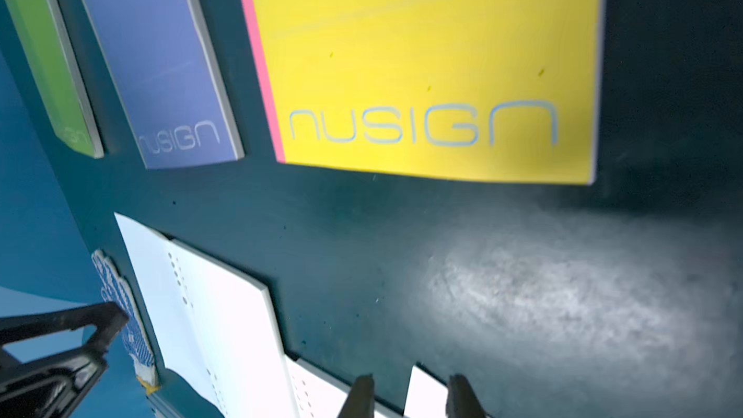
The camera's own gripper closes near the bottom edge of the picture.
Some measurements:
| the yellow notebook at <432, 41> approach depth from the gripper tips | 6.3 centimeters |
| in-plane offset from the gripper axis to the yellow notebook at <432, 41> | right: 0.9 centimeters; up: 8.2 centimeters |
